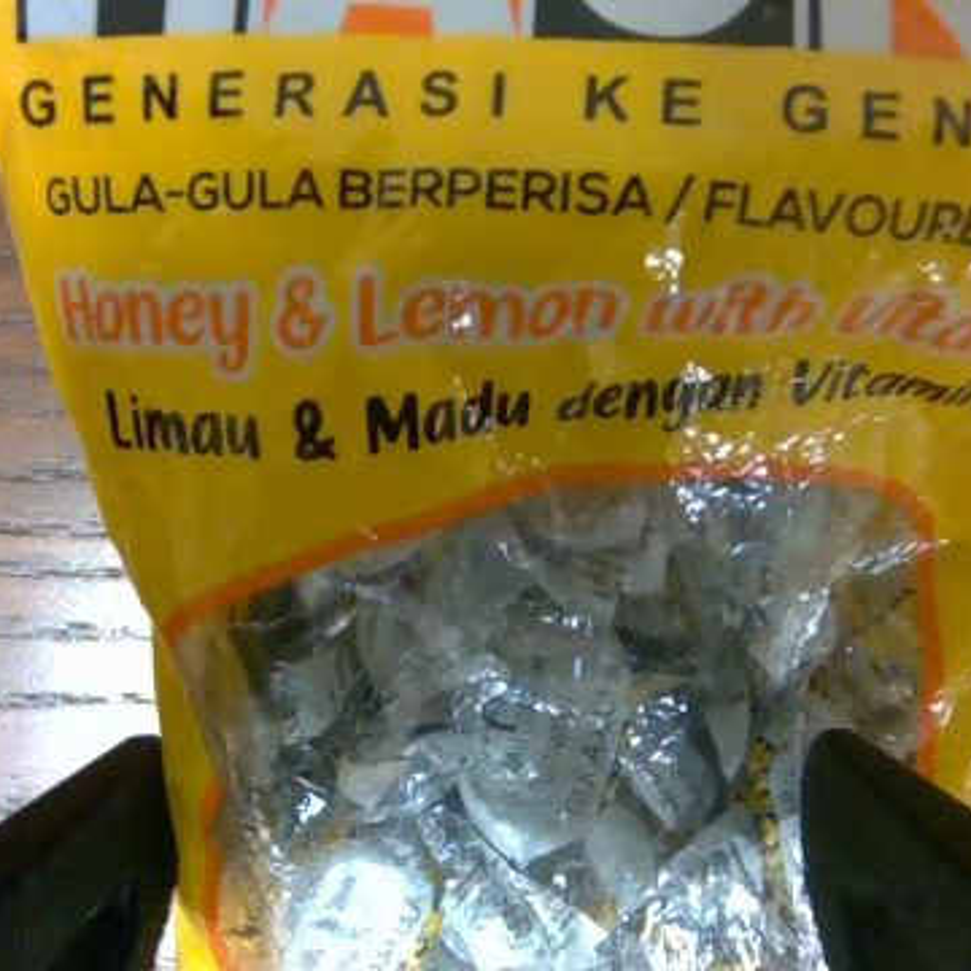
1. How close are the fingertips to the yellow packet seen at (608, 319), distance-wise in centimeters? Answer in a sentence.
The straight-line distance between the gripper tips and the yellow packet seen at (608, 319) is 5.5cm.
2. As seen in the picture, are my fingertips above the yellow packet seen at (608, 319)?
No.
